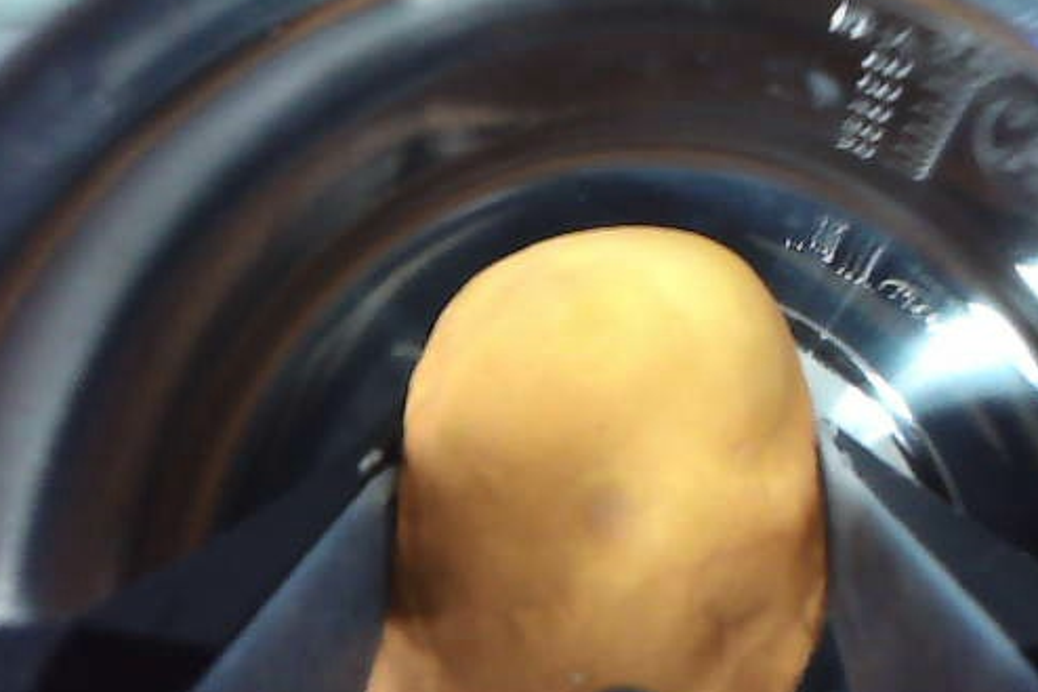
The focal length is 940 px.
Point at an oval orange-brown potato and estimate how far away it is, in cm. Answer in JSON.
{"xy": [608, 510], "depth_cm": 10.5}
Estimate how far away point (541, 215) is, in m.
0.18
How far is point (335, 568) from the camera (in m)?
0.10
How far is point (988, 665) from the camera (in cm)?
8.5
